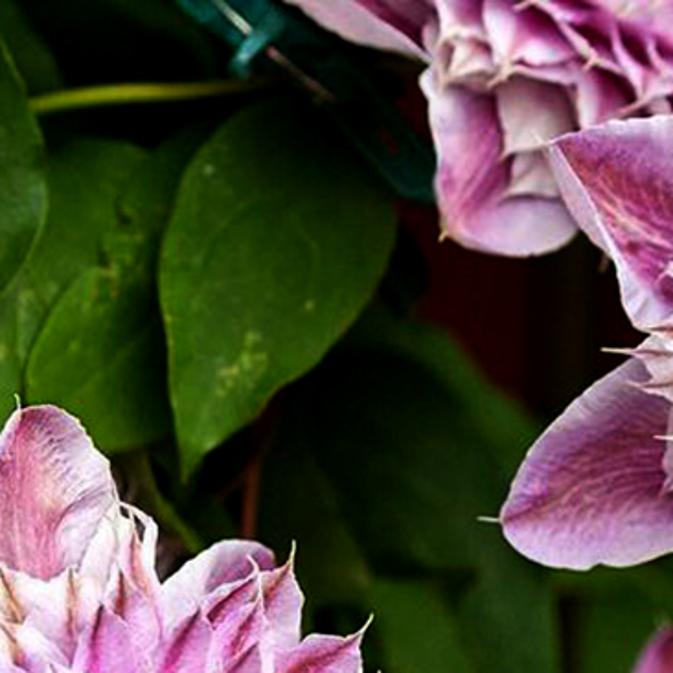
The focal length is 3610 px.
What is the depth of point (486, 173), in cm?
53.6
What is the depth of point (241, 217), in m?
0.550
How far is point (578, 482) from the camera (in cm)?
51.5
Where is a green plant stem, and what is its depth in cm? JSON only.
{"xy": [138, 94], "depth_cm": 56.3}
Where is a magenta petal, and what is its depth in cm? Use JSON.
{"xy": [30, 508], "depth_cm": 47.7}
